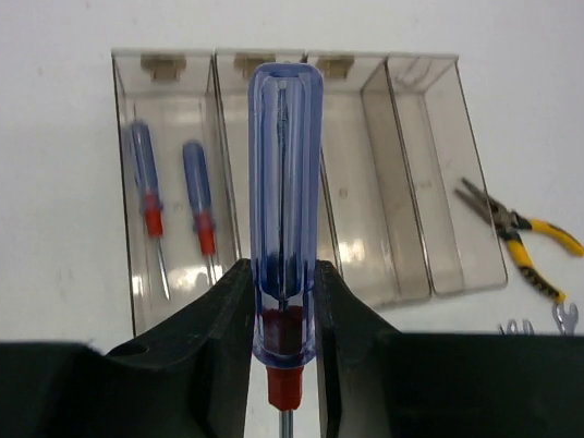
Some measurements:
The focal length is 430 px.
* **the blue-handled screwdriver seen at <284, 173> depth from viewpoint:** 4.9 inches
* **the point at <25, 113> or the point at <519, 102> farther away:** the point at <519, 102>
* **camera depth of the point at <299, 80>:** 4.7 inches
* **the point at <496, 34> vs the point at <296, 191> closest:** the point at <296, 191>
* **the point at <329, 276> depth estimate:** 4.8 inches
